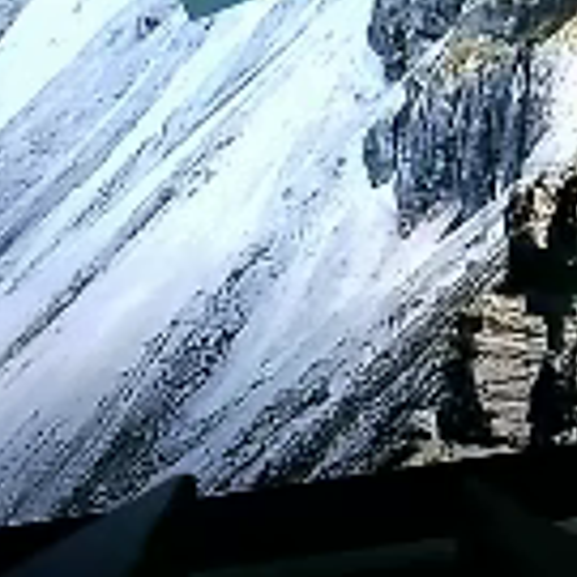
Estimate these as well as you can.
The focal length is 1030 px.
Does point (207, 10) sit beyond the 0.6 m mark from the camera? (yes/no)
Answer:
no
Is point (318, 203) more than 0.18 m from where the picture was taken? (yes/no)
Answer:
yes
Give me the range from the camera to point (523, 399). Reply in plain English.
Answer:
Around 0.443 m.
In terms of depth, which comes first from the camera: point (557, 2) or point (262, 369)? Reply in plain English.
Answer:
Point (557, 2) is closer to the camera.
